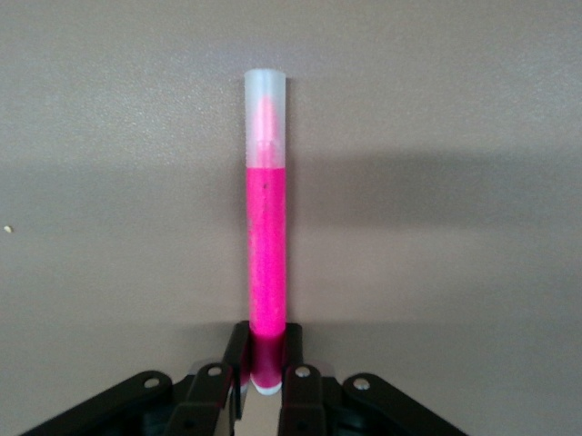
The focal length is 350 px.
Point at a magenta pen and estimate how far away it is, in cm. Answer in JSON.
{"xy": [264, 84], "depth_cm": 12.6}
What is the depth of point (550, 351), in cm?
15.5
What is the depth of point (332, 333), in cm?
15.9
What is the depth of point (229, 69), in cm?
13.8
